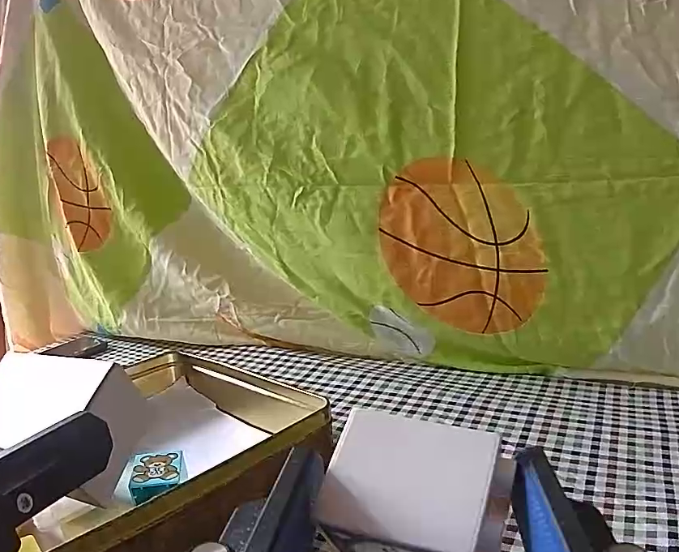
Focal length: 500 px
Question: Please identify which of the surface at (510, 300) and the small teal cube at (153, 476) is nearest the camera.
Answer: small teal cube at (153, 476)

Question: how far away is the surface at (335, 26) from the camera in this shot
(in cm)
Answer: 43.8

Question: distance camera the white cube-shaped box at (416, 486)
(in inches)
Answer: 3.9

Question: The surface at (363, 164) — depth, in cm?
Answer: 45.1

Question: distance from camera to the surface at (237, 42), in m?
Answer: 0.480

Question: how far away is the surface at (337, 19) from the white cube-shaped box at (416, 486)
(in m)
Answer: 0.447

